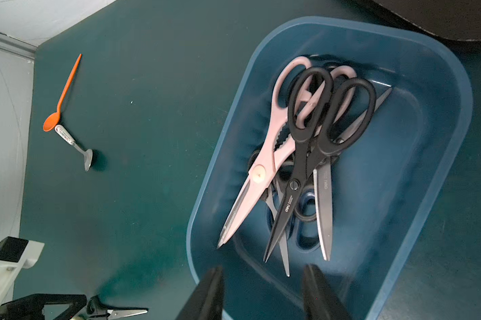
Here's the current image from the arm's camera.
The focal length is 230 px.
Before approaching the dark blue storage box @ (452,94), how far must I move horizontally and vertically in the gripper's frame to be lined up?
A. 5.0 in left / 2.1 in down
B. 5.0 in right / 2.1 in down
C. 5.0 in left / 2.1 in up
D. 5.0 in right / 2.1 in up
D. 5.0 in right / 2.1 in up
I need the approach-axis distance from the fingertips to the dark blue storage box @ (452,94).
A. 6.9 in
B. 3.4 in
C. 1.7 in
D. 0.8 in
B. 3.4 in
